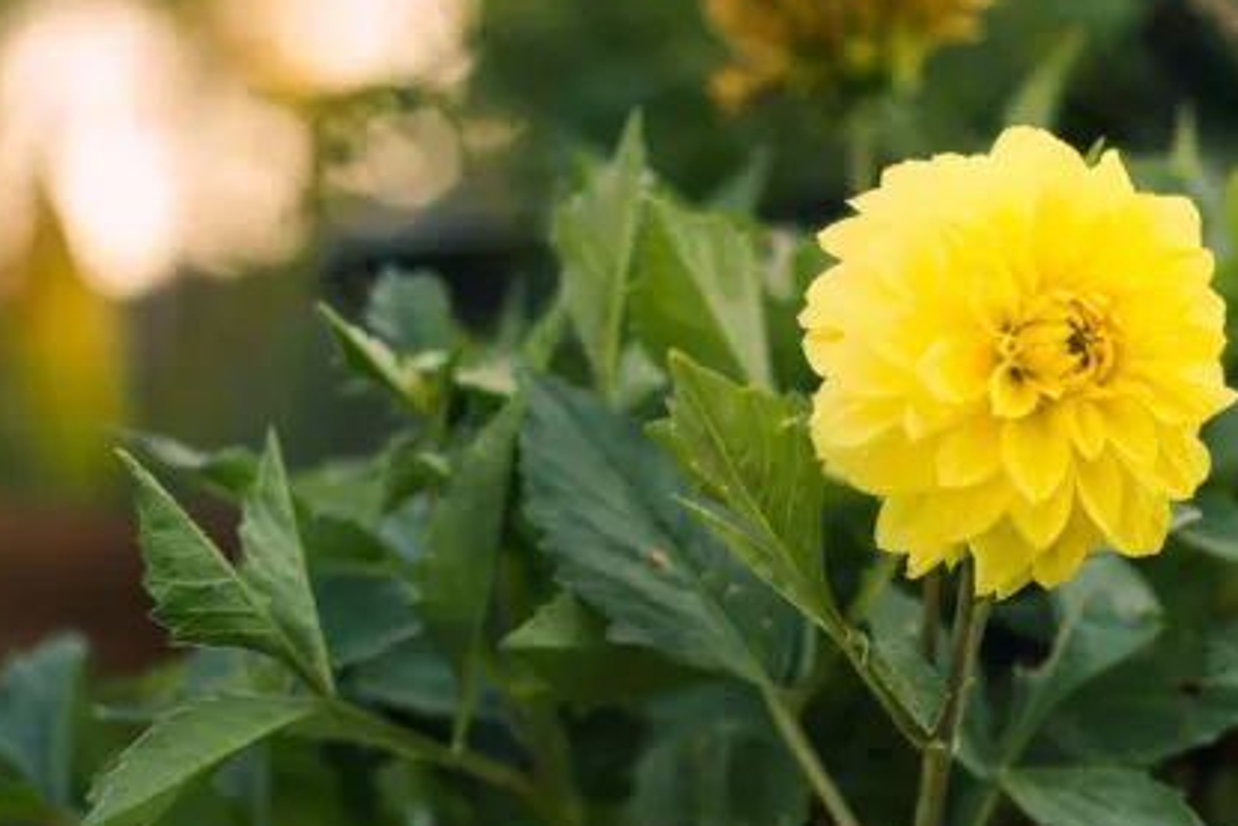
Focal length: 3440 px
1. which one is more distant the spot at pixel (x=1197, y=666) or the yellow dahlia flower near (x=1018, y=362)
The spot at pixel (x=1197, y=666)
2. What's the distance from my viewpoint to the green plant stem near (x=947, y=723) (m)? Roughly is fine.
Approximately 0.66 m
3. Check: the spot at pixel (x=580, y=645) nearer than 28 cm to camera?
No
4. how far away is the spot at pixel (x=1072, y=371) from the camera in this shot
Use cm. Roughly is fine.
Approximately 61 cm
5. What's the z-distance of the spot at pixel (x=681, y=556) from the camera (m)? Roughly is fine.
Approximately 0.70 m
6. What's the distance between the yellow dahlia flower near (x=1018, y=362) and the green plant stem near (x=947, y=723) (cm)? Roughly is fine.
Approximately 8 cm
